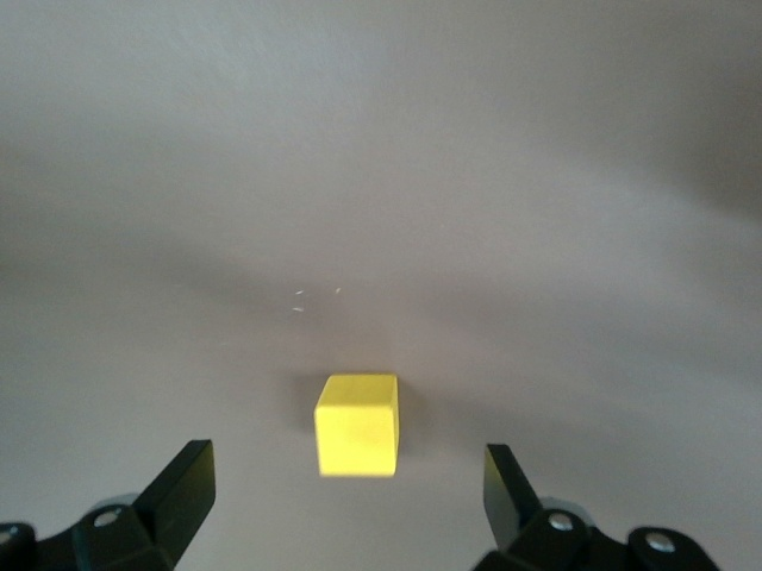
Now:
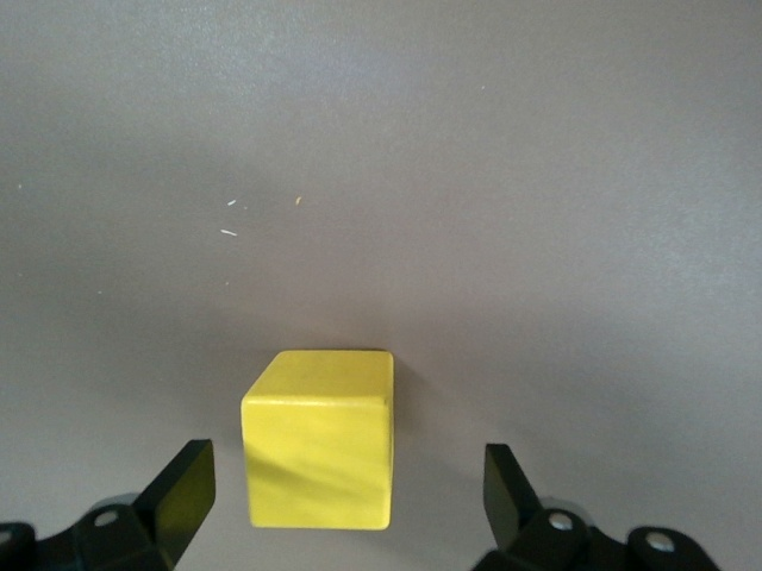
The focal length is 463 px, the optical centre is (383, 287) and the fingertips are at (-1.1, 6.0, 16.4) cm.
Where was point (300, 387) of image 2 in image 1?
[344, 399]
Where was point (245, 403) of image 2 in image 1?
[316, 410]
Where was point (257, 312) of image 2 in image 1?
[316, 353]
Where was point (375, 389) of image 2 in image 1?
[386, 398]
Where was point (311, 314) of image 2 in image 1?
[348, 353]
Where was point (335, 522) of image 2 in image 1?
[365, 471]
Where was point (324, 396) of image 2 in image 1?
[357, 404]
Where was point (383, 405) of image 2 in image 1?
[390, 408]
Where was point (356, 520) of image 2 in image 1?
[377, 470]
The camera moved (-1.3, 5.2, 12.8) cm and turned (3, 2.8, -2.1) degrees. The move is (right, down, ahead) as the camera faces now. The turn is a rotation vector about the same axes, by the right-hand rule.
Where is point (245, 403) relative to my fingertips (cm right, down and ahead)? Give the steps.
Match in image 1: (316, 410)
Lens distortion: small
With the camera's turn undone = (316, 410) rotated by (-3, -2.8, 2.1) degrees = (286, 434)
Shift in x = 286 - 245 = 41 px
Pixels from centre = 286 - 383 = -97 px
Depth = (focal length * move right - pixels from centre * move ahead) / shift = (463 * (-1.3) - (-97) * 12.8) / 41 = (-601.9 - (-1241.6)) / 41 = 639.7 / 41 = 15.6 cm
Right of the camera = (x - centre x) * depth / focal length = (245 - 383) * 15.6 / 463 = -4.6 cm
Down from the camera = (y - centre y) * depth / focal length = (403 - 287) * 15.6 / 463 = 3.9 cm
From the fingertips = (right, down, depth) - fingertips = (-4.6, 3.9, 15.6) - (-1.1, 6.0, 16.4) = (-3.5, -2.1, -0.8) cm
Between the fingers? no
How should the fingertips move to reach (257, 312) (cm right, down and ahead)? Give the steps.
Match in image 1: (316, 353)
Lens distortion: small
With the camera's turn undone = (316, 353) rotated by (-3, -2.8, 2.1) degrees = (289, 376)
Shift in y = 376 - 312 = 64 px
Pixels from centre = 376 - 287 = 89 px
Depth = (focal length * move down - pixels from centre * move ahead) / shift = (463 * 5.2 - 89 * 12.8) / 64 = (2407.6 - 1139.2) / 64 = 1268.4 / 64 = 19.8 cm
Right of the camera = (x - centre x) * depth / focal length = (257 - 383) * 19.8 / 463 = -5.4 cm
Down from the camera = (y - centre y) * depth / focal length = (312 - 287) * 19.8 / 463 = 1.1 cm
From the fingertips = (right, down, depth) - fingertips = (-5.4, 1.1, 19.8) - (-1.1, 6.0, 16.4) = (-4.3, -4.9, 3.4) cm
Between the fingers? no
